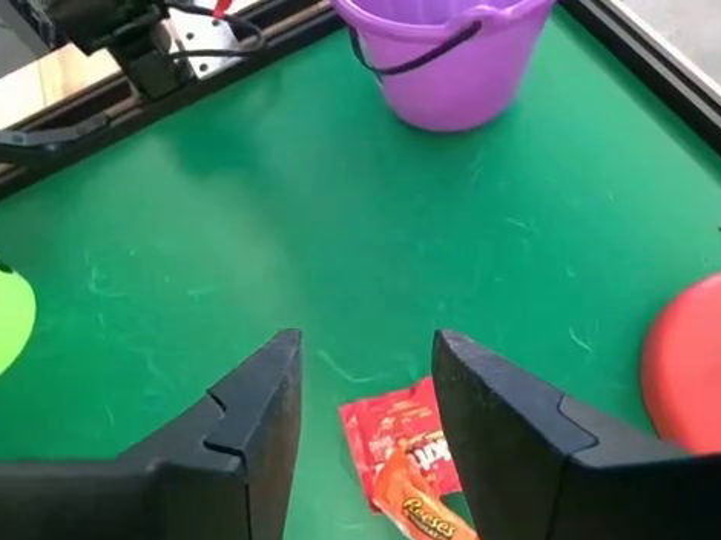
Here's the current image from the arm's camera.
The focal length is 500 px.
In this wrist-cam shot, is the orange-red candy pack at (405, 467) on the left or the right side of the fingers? I'd say right.
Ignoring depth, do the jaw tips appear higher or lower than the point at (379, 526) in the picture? The jaw tips are higher in the picture.
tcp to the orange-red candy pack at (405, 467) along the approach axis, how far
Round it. About 15 centimetres, forward only.
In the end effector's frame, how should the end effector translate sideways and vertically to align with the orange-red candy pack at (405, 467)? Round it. Shift 3 centimetres to the right and 16 centimetres down.
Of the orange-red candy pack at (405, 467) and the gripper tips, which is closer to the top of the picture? The gripper tips are closer to the top edge than the orange-red candy pack at (405, 467).
